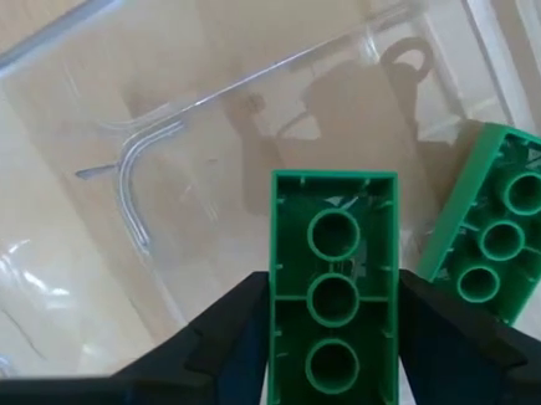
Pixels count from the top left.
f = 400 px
What two moves in the plane perpendicular to the gripper's axis would put the TCP in line with the green block at pixel x=333, y=249?
Answer: left by 0.1 inches, up by 0.6 inches
please estimate depth for the green block at pixel x=333, y=249
Answer: 3.9 inches
